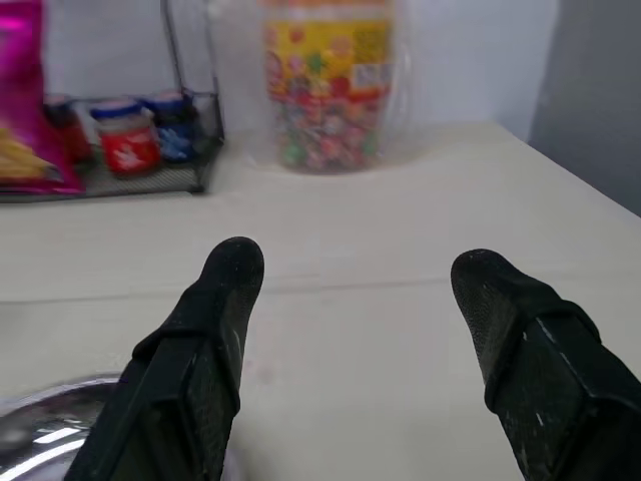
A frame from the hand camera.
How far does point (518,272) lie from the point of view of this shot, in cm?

The camera is 8.6 centimetres from point (518,272).

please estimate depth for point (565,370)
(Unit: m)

Somewhere near 0.061 metres.

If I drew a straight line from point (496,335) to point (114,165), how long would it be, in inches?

The distance is about 18.3 inches.

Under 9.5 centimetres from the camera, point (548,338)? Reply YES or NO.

YES.

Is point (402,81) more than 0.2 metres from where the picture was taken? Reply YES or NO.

YES.

